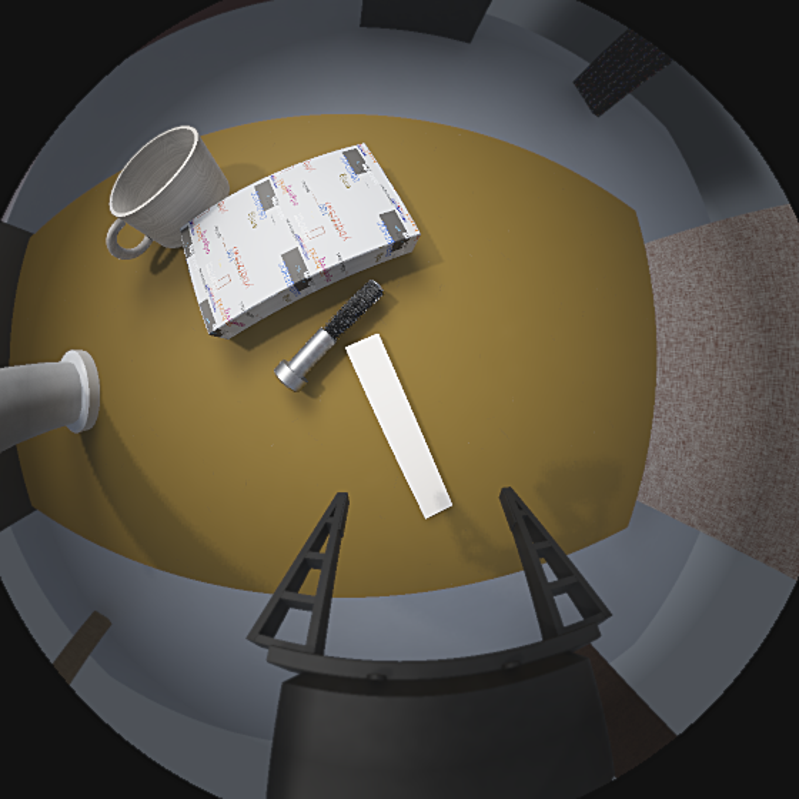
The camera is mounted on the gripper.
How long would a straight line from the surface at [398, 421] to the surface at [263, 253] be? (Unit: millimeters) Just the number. 157
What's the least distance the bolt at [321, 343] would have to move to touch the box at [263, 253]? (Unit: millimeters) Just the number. 13
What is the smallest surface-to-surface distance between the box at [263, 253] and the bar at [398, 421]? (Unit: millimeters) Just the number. 51
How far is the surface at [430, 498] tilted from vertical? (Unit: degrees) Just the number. 90
